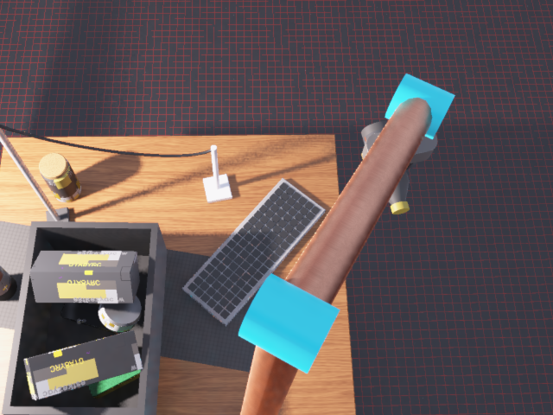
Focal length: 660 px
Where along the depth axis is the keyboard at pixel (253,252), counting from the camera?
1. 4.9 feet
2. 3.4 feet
1
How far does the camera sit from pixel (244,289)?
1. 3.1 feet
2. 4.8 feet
2
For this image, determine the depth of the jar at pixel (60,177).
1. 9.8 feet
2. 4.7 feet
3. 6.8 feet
2
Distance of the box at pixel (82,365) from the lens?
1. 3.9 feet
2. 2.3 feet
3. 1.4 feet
1
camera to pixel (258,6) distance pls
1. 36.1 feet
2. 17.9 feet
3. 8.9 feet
3
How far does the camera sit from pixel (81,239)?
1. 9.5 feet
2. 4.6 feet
2
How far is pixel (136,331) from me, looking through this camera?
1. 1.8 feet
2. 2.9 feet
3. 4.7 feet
3
